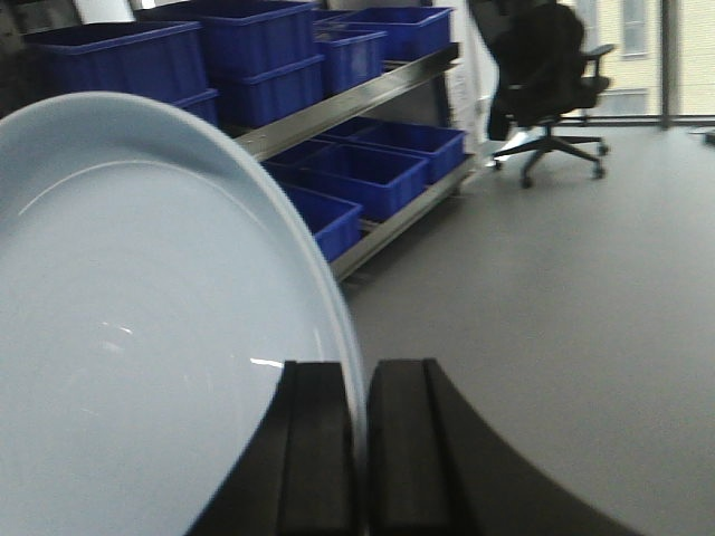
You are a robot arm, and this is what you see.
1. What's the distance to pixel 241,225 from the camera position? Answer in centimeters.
16.7 centimeters
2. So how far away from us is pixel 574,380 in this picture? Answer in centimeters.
154.3 centimeters
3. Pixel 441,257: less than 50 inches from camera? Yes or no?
no
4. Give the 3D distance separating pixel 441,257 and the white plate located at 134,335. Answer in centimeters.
219.2 centimeters
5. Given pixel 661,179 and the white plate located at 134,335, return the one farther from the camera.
pixel 661,179
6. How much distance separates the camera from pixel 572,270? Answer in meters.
2.052 meters
